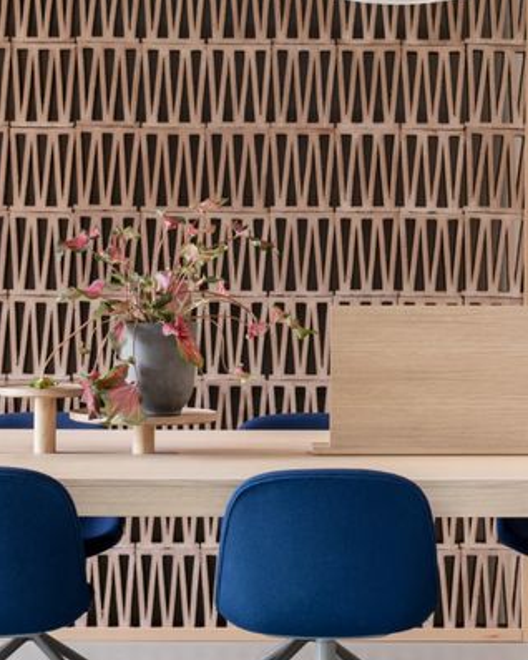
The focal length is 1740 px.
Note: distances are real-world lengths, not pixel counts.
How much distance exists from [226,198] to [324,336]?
644mm

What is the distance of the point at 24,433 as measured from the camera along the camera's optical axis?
5447 millimetres

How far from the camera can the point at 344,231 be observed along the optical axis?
651 centimetres

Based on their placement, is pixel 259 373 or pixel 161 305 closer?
pixel 161 305

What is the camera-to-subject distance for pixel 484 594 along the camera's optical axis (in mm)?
6445

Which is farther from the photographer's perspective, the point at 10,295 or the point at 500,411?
the point at 10,295

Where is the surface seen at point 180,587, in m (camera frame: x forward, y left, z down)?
(6.48, 0.30, 0.93)

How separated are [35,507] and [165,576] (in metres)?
2.27

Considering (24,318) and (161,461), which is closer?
(161,461)

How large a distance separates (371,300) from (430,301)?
22 cm

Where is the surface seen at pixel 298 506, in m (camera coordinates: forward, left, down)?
(4.27, -0.08, 0.42)

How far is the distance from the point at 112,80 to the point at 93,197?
438mm

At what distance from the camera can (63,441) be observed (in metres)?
5.27

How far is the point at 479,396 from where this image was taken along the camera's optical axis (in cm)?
483

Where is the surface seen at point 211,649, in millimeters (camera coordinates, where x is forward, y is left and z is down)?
(6299, 182, 1122)

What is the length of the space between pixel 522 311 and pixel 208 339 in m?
1.95

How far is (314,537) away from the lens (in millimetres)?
4287

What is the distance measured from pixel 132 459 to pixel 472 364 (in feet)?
3.16

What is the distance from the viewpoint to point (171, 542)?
21.4 feet

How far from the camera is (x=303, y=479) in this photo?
4.25 meters

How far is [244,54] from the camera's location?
21.1 ft
